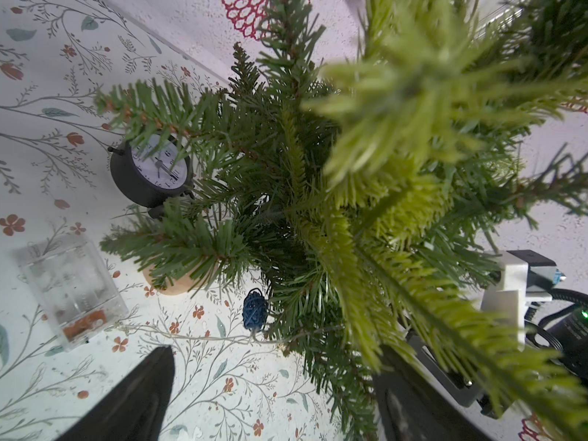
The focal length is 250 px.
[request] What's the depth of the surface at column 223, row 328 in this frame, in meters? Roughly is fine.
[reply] 0.33 meters
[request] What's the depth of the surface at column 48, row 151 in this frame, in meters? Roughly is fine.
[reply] 0.23 meters
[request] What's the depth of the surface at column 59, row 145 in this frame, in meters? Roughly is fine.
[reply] 0.24 meters
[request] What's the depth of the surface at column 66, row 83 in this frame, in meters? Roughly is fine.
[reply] 0.26 meters
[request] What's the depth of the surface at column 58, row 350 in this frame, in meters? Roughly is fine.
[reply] 0.20 meters
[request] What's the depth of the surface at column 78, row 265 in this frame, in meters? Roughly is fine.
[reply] 0.21 meters
